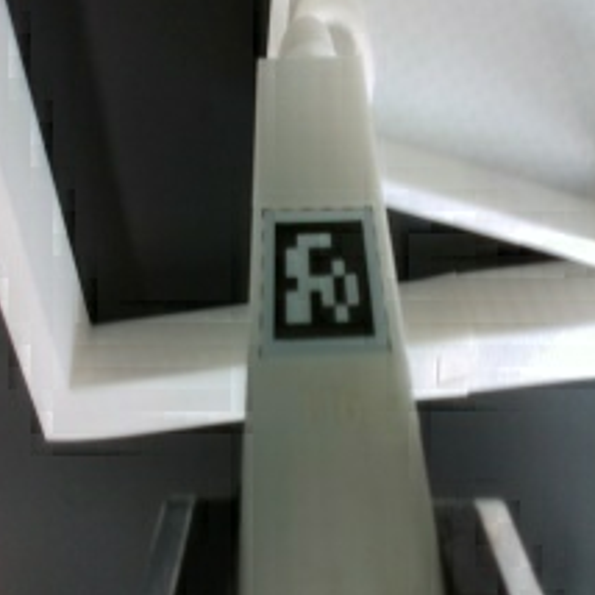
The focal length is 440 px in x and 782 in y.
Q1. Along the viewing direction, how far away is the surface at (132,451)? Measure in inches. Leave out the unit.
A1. 11.1

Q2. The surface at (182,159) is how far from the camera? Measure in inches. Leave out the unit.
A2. 8.6

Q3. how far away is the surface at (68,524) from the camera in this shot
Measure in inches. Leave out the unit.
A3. 11.9

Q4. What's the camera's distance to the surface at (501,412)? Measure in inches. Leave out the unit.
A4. 10.6

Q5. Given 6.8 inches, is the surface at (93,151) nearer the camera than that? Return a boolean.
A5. false

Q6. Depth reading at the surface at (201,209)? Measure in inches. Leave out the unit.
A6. 8.9

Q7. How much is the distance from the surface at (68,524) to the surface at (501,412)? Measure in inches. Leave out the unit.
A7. 11.3

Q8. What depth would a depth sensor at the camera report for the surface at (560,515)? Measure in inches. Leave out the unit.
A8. 11.8

